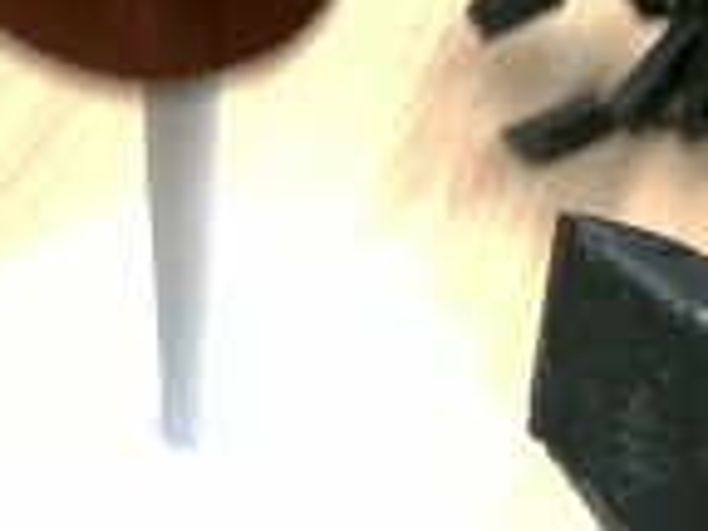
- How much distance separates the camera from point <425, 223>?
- 47.1 cm
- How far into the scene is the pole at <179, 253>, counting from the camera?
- 29.3 cm
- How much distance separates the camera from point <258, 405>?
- 39.2 cm
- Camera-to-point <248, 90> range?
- 51.9 cm
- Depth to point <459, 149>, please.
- 50.2 cm
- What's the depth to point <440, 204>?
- 47.8 cm
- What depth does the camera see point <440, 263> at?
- 45.8 cm
